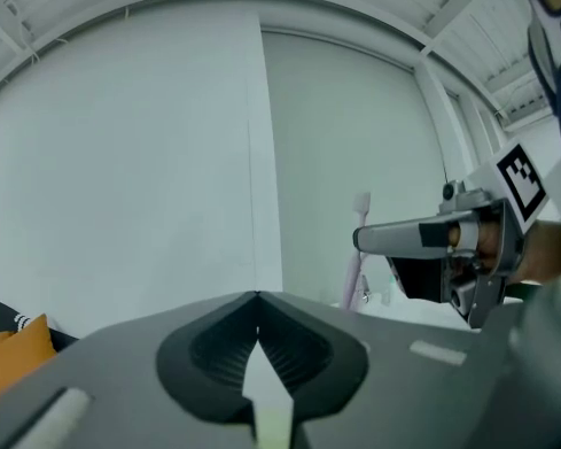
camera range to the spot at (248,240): 59.5 cm.
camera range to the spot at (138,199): 50.4 cm.
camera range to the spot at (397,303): 64.4 cm.
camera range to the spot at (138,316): 48.2 cm.
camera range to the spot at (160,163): 52.8 cm.
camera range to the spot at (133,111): 49.8 cm.
